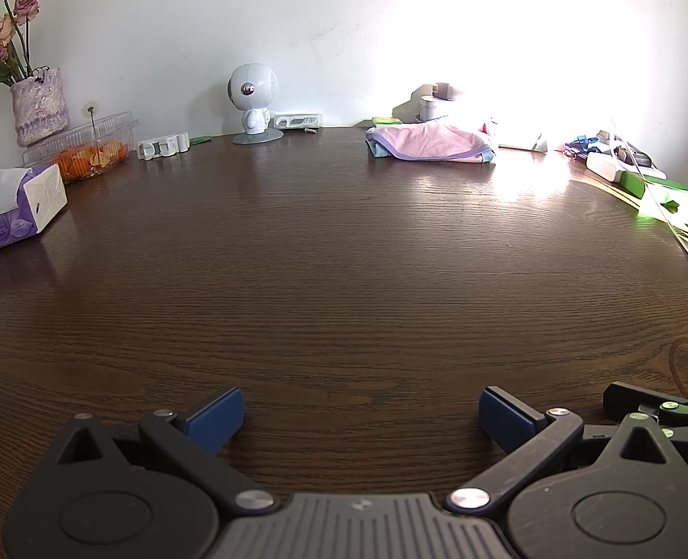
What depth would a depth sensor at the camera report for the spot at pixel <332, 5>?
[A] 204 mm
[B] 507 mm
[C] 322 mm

[B] 507 mm

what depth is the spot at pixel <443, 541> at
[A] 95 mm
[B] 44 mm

[B] 44 mm

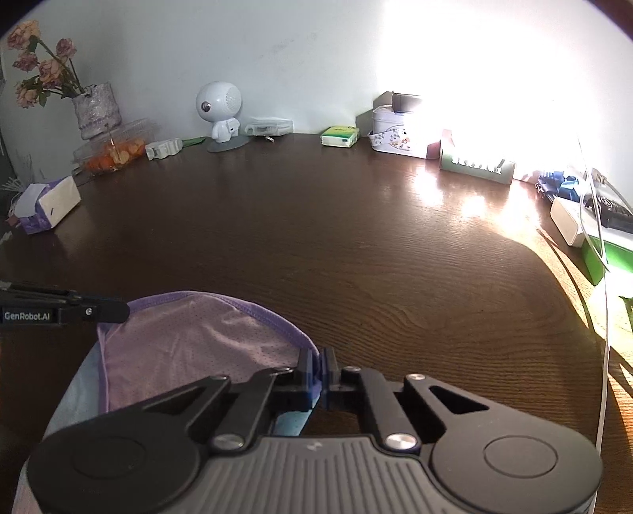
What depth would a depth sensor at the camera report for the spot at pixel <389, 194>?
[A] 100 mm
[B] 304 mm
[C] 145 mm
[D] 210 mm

[B] 304 mm

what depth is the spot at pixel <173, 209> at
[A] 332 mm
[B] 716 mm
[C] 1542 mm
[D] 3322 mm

[A] 332 mm

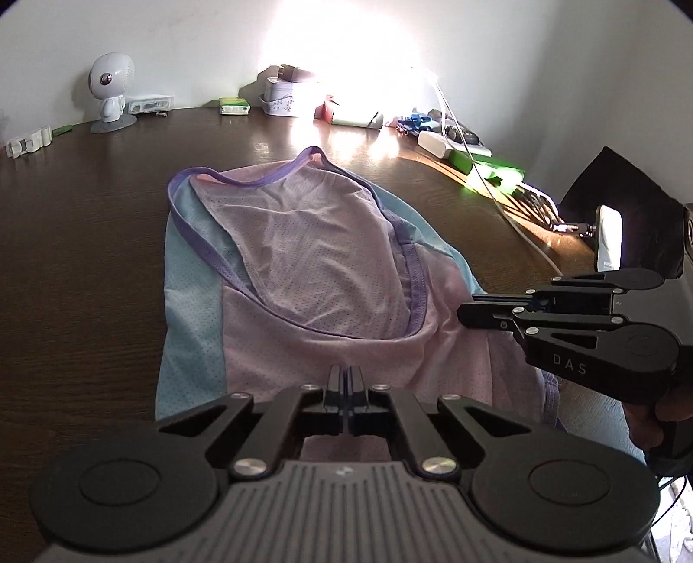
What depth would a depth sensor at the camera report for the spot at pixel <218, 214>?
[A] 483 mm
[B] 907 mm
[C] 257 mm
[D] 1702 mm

[C] 257 mm

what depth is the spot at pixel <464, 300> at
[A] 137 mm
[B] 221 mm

[B] 221 mm

